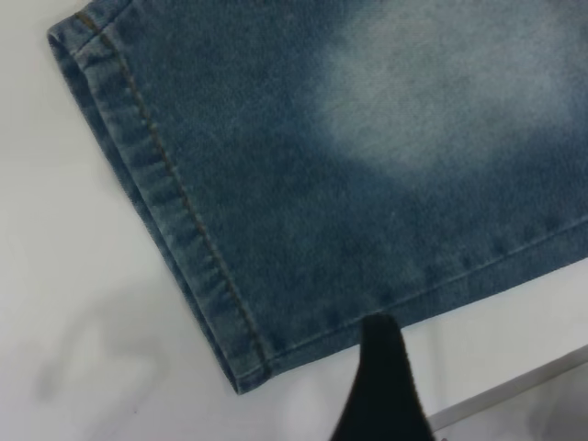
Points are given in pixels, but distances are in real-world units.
The segment joining the spot at (14,160) and the spot at (44,357) has a length of 3.5 inches.
Looking through the camera, the spot at (44,357) is about 10.0 inches away.
Taking depth into account, the spot at (502,328) and the spot at (480,240) are 1.8 inches apart.
From where the picture was taken, the spot at (120,349) is about 10.1 inches away.
In camera coordinates, the spot at (480,240) has a depth of 10.0 inches.
Along the camera's viewing axis, the spot at (254,198) is 9.7 inches out.
The distance between the lens and the spot at (365,67) is 9.8 inches.
